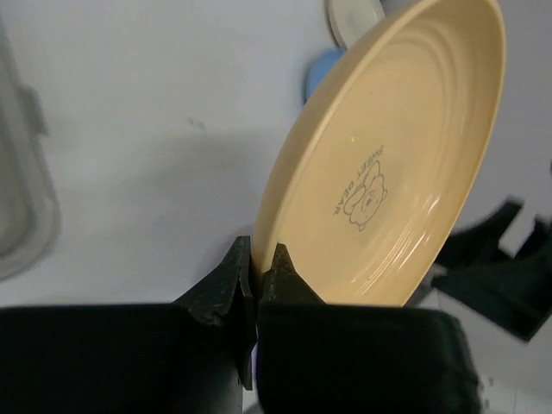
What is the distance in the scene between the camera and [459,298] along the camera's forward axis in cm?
27.0

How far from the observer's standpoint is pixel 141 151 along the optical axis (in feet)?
1.232

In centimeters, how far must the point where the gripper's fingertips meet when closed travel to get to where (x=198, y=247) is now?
28.3

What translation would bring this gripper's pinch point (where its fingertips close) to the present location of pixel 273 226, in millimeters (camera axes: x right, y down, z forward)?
(5, -11, -41)

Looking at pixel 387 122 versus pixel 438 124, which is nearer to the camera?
pixel 387 122

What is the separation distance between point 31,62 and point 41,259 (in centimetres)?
18.2

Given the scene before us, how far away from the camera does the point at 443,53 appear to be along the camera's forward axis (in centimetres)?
16.7

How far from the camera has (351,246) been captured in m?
0.207

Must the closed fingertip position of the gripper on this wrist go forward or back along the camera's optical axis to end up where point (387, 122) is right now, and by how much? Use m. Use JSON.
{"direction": "forward", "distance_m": 0.028}

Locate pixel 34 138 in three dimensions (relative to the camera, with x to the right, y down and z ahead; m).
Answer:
(-0.222, -0.066, 0.309)

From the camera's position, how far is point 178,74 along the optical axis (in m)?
0.414

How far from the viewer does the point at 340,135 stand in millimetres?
152

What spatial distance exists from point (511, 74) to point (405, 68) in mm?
667

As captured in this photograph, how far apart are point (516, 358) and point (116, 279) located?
0.881 m

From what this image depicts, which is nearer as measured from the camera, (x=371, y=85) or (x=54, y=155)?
(x=371, y=85)

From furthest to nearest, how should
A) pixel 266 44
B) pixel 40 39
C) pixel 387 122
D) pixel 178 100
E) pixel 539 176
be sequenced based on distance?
1. pixel 539 176
2. pixel 266 44
3. pixel 178 100
4. pixel 40 39
5. pixel 387 122

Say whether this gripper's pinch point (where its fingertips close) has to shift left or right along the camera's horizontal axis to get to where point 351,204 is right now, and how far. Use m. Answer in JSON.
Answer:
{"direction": "right", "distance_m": 0.048}

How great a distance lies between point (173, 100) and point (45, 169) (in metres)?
0.162

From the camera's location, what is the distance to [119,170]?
1.172ft

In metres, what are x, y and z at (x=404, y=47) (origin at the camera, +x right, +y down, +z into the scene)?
(0.056, -0.072, 0.148)

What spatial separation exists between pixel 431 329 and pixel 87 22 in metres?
0.430

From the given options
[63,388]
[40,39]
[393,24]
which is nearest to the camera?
[63,388]

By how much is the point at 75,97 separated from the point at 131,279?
194 millimetres

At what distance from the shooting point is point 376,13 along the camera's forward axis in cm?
74.6

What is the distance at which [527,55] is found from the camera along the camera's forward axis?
0.632 meters

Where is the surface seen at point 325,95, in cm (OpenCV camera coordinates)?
(1.6, -3.6, 10.7)

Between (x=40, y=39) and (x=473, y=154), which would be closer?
(x=473, y=154)
